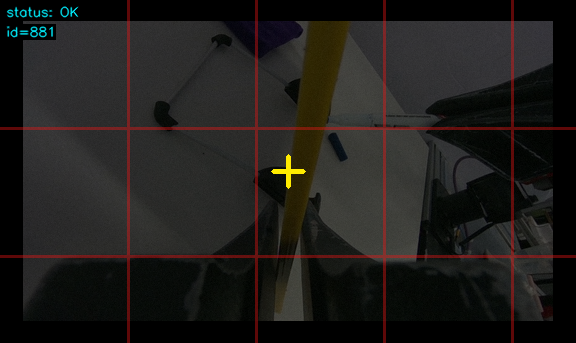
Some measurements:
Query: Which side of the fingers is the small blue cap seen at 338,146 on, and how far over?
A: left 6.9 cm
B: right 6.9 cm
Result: B
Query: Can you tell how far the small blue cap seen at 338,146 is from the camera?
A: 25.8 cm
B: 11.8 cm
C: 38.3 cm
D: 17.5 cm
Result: C
